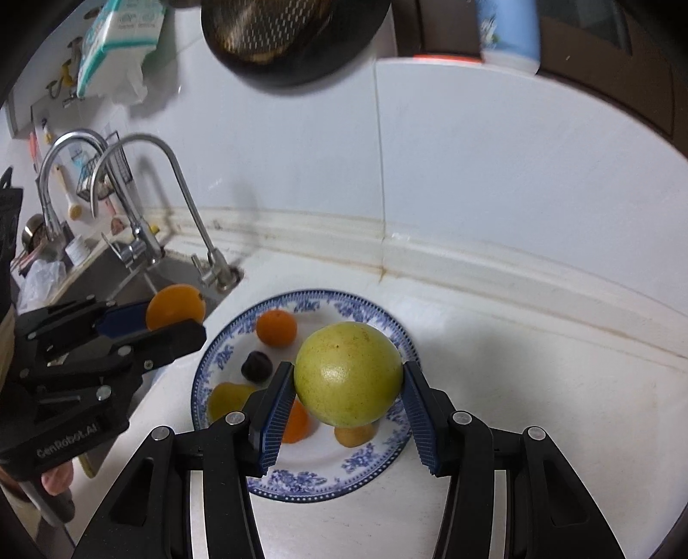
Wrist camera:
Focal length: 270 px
[request] I'm curious how wide the large yellow-green fruit at (347, 367) is. (Unit: cm)
[reply] around 4.7 centimetres
[request] Estimate depth: the large yellow-green fruit at (347, 367). (Unit: cm)
[reply] around 10.1 centimetres
[request] Which one's nearer, the blue-patterned plate at (314, 470) or the faucet at (220, 274)?
[reply] the blue-patterned plate
